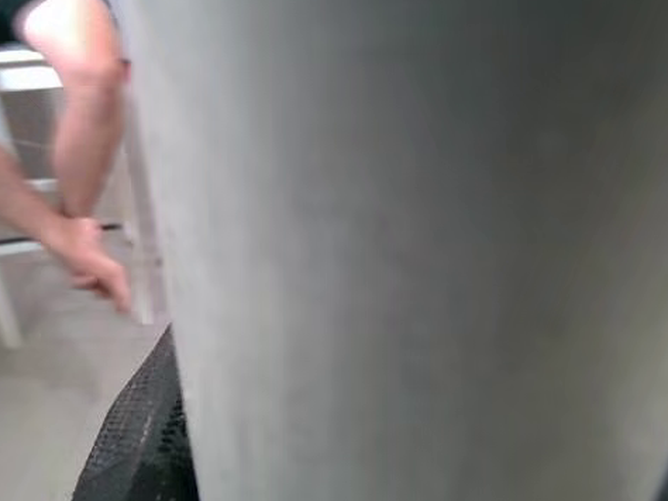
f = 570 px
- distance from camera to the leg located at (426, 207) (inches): 1.9
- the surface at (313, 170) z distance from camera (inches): 1.8
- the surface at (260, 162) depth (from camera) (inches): 1.8
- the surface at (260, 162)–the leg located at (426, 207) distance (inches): 0.6
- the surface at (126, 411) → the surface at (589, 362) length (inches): 2.0
